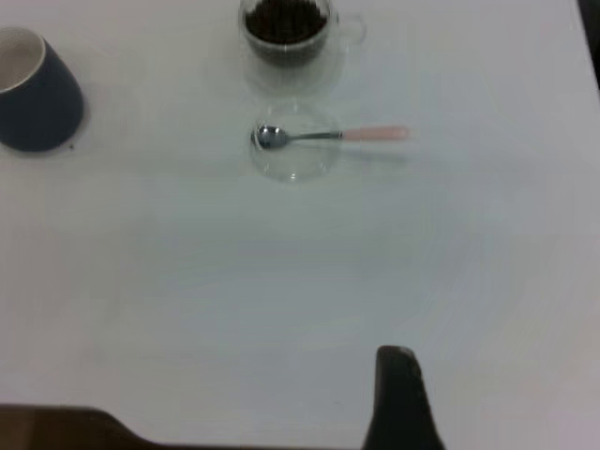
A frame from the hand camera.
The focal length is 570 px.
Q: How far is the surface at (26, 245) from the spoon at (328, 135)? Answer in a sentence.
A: The real-world distance between the surface at (26, 245) and the spoon at (328, 135) is approximately 291 mm.
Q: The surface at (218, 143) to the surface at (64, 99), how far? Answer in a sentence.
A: The real-world distance between the surface at (218, 143) and the surface at (64, 99) is approximately 143 mm.
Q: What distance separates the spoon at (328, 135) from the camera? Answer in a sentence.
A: The z-distance from the camera to the spoon at (328, 135) is 545 mm.
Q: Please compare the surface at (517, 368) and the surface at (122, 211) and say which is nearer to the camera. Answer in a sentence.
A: Looking at the surface at (517, 368) and the surface at (122, 211), what sits nearer the lens is the surface at (517, 368).
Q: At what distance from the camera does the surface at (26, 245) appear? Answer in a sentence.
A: From the look of it, the surface at (26, 245) is 510 mm from the camera.
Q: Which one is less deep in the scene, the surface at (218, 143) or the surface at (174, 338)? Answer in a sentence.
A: Checking the surface at (218, 143) against the surface at (174, 338), the one with less depth is the surface at (174, 338).
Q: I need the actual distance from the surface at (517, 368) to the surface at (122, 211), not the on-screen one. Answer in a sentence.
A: The distance from the surface at (517, 368) to the surface at (122, 211) is 361 mm.
